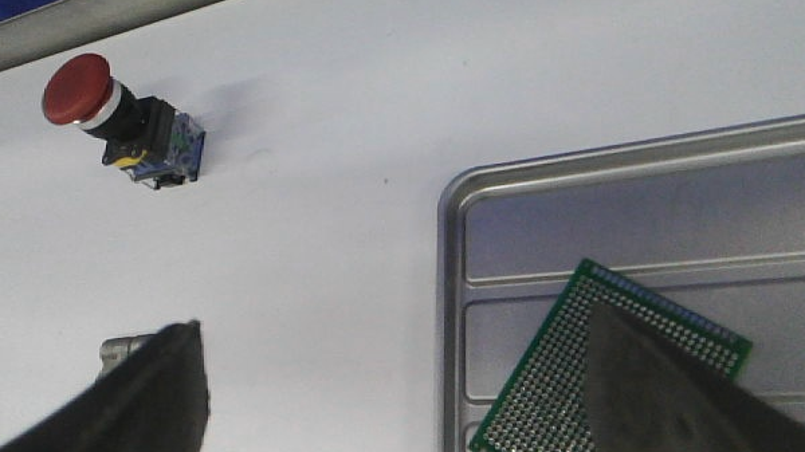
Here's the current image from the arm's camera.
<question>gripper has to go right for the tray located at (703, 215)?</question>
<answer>Yep</answer>
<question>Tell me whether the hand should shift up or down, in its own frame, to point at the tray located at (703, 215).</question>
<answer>Down</answer>
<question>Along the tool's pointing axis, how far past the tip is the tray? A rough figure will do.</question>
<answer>5 inches</answer>
